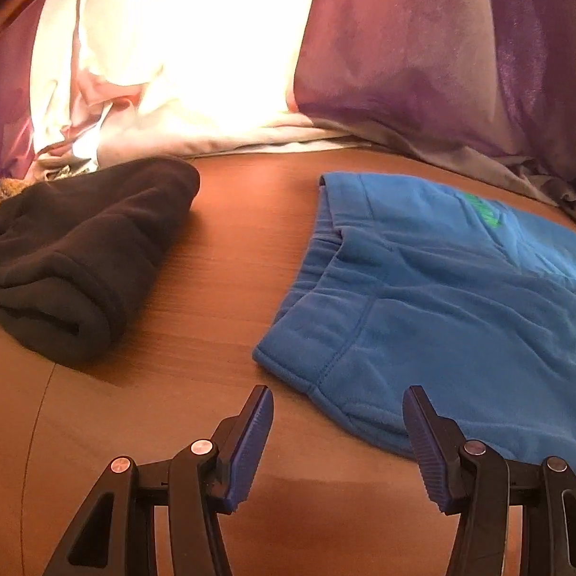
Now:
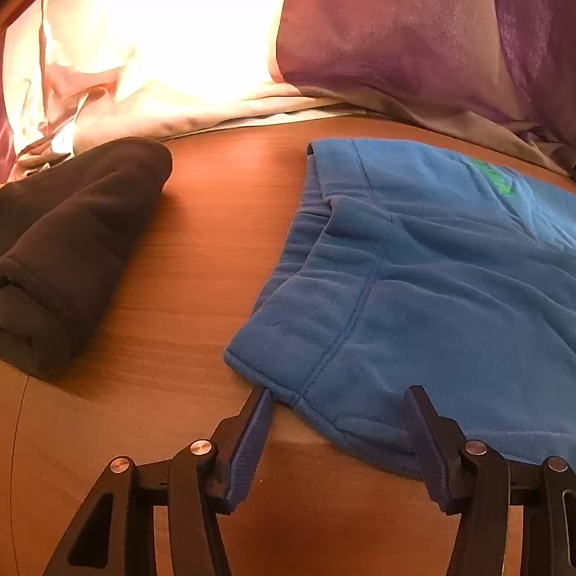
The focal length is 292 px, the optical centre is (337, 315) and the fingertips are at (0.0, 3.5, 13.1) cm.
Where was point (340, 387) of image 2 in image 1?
[347, 380]
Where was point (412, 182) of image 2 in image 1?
[410, 215]
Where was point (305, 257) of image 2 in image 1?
[318, 277]
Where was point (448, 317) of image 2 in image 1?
[434, 329]
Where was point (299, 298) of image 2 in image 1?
[315, 310]
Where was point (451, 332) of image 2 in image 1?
[437, 341]
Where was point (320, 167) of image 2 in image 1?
[331, 198]
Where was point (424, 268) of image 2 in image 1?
[415, 290]
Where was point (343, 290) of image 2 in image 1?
[350, 305]
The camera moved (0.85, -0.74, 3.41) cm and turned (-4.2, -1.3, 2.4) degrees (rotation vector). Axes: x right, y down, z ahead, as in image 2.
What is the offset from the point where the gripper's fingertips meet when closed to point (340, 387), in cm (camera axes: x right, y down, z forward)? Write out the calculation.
Match in image 1: (347, 380)
Lens distortion: small
Corrected for the turn = (347, 380) rotated by (4.2, 1.3, -2.4) degrees = (356, 357)
Parallax in y = 357 - 387 = -30 px
Pixels from centre = 357 - 315 = 42 px
Depth = (focal length * move down - pixels from centre * move ahead) / parallax = (292 * (-0.74) - 42 * 3.41) / (-30) = (-216.08 - 143.22) / (-30) = -359.3 / (-30) = 12.0 cm
Right of the camera = (x - centre x) * depth / focal length = (340 - 337) * 12.0 / 292 = 0.1 cm
Down from the camera = (y - centre y) * depth / focal length = (387 - 315) * 12.0 / 292 = 3.0 cm
From the fingertips = (right, down, depth) - fingertips = (0.1, 3.0, 12.0) - (0.0, 3.5, 13.1) = (0.1, -0.5, -1.1) cm
Between the fingers? yes
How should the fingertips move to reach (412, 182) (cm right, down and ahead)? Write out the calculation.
Match in image 1: (410, 215)
Lens distortion: too large to triangulate
Depth ~ 20.3 cm
Right of the camera ~ 5.7 cm
Down from the camera ~ -10.2 cm
From the fingertips = (right, down, depth) - fingertips = (5.7, -10.2, 20.3) - (0.0, 3.5, 13.1) = (5.7, -13.7, 7.2) cm
Between the fingers? no
